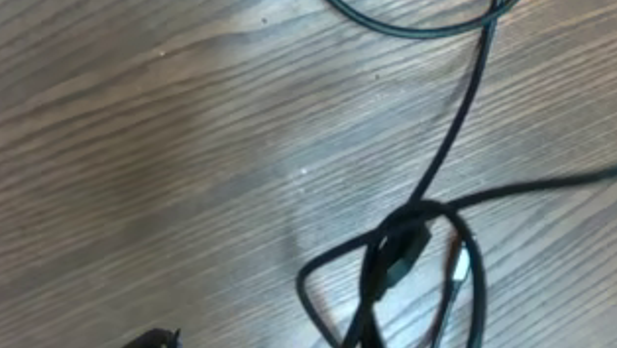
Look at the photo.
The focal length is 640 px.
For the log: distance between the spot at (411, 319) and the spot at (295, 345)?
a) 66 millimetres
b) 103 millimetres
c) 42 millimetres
a)
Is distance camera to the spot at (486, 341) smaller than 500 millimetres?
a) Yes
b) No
a)
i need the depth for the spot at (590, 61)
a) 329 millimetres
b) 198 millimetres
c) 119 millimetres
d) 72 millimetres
a)
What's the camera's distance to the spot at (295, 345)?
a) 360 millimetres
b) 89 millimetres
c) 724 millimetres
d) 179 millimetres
a)
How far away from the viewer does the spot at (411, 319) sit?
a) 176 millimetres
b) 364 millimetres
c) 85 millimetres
b)
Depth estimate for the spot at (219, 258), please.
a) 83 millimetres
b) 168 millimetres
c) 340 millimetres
c)
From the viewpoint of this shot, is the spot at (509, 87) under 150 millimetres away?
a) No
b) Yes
a)
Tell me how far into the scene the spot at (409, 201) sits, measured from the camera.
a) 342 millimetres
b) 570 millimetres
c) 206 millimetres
a)
